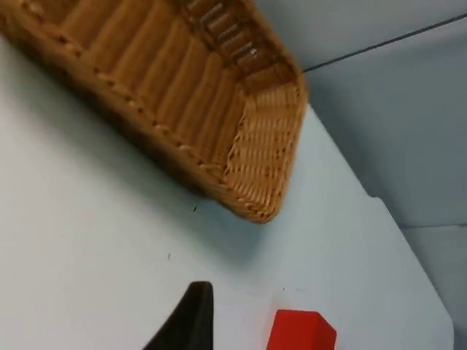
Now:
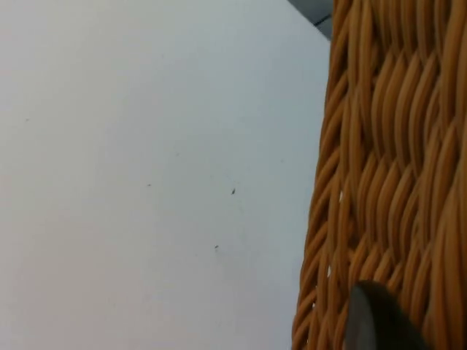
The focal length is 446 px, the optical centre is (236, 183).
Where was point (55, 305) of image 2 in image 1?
[18, 271]
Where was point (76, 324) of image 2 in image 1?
[31, 294]
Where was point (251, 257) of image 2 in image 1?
[198, 269]
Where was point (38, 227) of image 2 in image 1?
[21, 193]
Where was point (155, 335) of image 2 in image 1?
[98, 321]
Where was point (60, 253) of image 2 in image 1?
[34, 223]
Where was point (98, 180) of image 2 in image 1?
[85, 163]
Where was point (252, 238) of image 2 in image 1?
[204, 253]
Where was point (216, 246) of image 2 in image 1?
[171, 252]
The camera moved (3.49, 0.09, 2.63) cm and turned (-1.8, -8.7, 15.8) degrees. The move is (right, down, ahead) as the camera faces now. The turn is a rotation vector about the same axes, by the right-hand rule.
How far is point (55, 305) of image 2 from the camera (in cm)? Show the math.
Same point in image 1: (18, 271)
Lens distortion: small
With the camera's turn undone = (18, 271) rotated by (1.8, 8.7, -15.8) degrees = (125, 296)
Disparity in x = 125 - 55 = 70 px
Pixels from centre = 125 - 236 = -111 px
Depth = (focal length * move right - pixels from centre * move ahead) / disparity = (446 * 3.49 - (-111) * 2.63) / 70 = (1556.54 - (-291.93)) / 70 = 1848.47 / 70 = 26.4 cm
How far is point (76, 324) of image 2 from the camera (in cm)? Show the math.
Same point in image 1: (31, 294)
Lens distortion: small
With the camera's turn undone = (31, 294) rotated by (1.8, 8.7, -15.8) degrees = (142, 314)
Disparity in x = 142 - 76 = 66 px
Pixels from centre = 142 - 236 = -94 px
Depth = (focal length * move right - pixels from centre * move ahead) / disparity = (446 * 3.49 - (-94) * 2.63) / 66 = (1556.54 - (-247.22)) / 66 = 1803.76 / 66 = 27.3 cm
